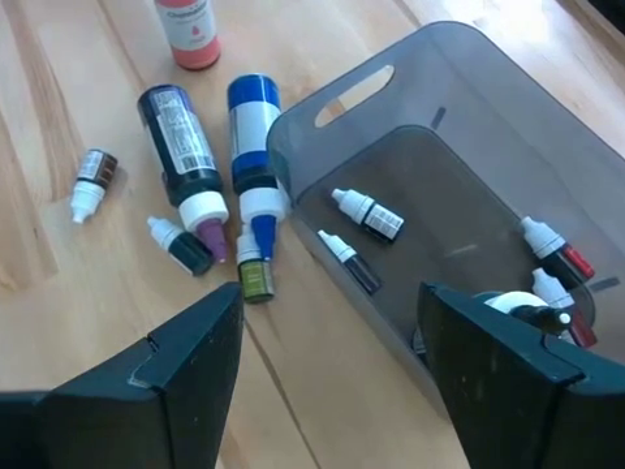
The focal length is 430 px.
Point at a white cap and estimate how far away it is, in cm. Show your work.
Position in the image: (86, 197)
Opposite edges: (74, 220), (92, 184)
Size in pixels = √((92 − 74)² + (220 − 184)²) = 40 px
Real size ≈ 2.5 cm
Distance from the camera = focal length × real size / size in pixels = 430 × 2.5 / 40 = 26.9 cm
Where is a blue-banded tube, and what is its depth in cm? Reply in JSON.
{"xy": [254, 104], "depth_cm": 26.8}
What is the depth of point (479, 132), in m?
0.278
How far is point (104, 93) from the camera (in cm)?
31.2
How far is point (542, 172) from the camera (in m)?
0.259
